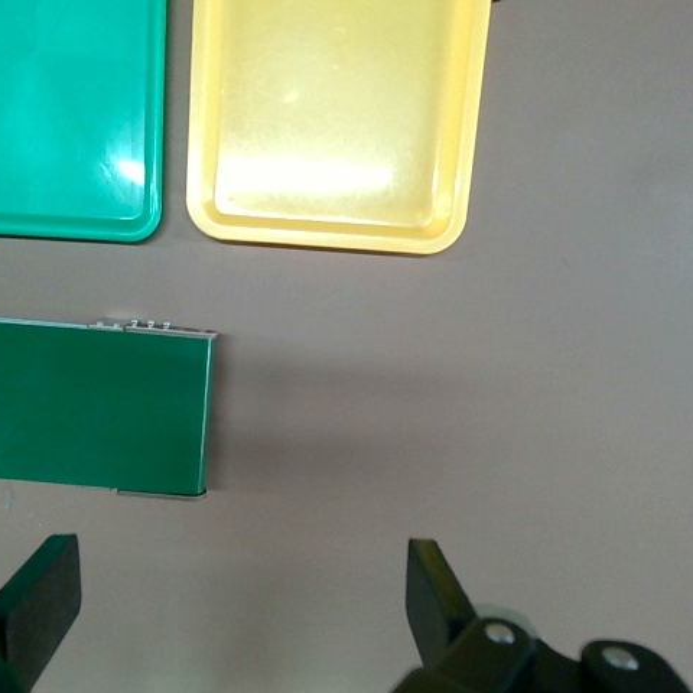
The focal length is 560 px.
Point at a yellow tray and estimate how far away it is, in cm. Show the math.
Position in the image: (334, 123)
Edges: (191, 117), (475, 127)
Span in the image = √((475 - 191)² + (127 - 117)²) = 284 px
Real span ≈ 26.5 cm
Distance = focal length × real span / span in the image = 560 × 26.5 / 284 = 52.3 cm
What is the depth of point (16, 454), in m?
0.513
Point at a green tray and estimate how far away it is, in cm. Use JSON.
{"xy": [26, 101], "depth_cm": 52.9}
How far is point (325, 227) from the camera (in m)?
0.545
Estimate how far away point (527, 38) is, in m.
0.526
